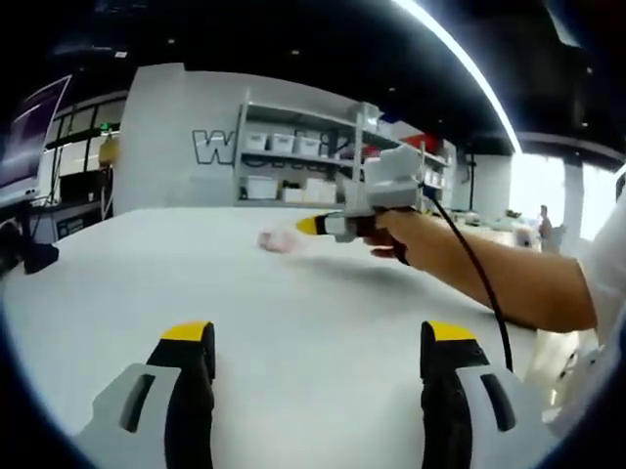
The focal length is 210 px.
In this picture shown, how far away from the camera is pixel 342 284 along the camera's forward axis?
0.814 feet

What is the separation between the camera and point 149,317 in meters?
0.13

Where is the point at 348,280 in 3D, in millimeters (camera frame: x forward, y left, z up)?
(262, -42, -61)

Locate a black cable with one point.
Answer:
(487,283)

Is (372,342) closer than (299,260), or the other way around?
(372,342)

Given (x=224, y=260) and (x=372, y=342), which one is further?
(x=224, y=260)

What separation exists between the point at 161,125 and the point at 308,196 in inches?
85.99

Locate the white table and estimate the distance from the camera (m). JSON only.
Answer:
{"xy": [293, 322], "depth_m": 0.166}

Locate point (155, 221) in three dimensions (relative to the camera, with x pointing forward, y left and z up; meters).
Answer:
(0.522, 0.518, 0.039)

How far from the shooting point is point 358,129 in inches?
100.91

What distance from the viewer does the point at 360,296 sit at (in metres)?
0.22

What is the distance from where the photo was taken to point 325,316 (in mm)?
180

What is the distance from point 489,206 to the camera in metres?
3.46

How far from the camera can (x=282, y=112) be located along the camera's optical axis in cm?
218.9

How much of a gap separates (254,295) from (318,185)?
2.52 m

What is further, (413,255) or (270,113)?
(270,113)

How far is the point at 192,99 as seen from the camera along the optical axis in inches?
75.71

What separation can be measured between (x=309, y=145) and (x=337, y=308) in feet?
8.33

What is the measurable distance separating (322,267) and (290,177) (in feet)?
9.19
